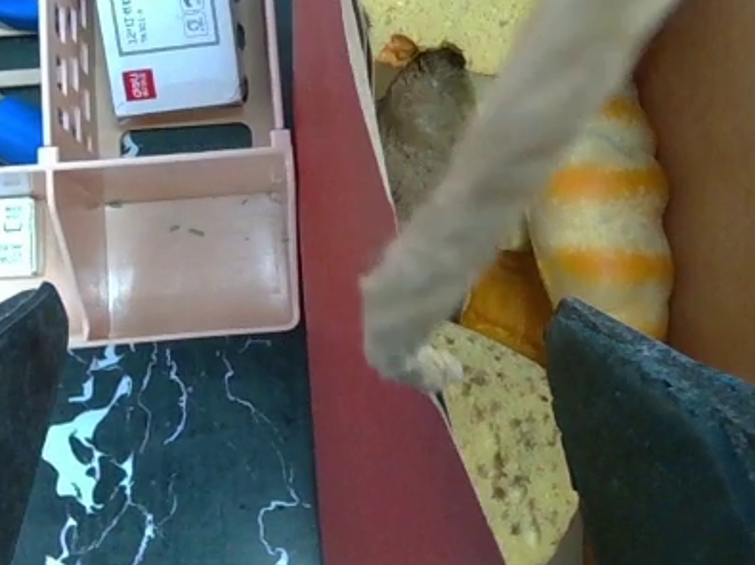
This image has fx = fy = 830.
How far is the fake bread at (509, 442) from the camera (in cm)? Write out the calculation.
True size ≈ 8.1 cm
Endpoints: (481, 337), (542, 564)
Apparent size = √((542 − 481)² + (564 − 337)²) = 235 px
Depth = focal length × true size ÷ apparent size = 830 × 8.1 ÷ 235 = 28.6 cm
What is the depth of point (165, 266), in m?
0.364
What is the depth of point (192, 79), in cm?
33.9
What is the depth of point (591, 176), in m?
0.280
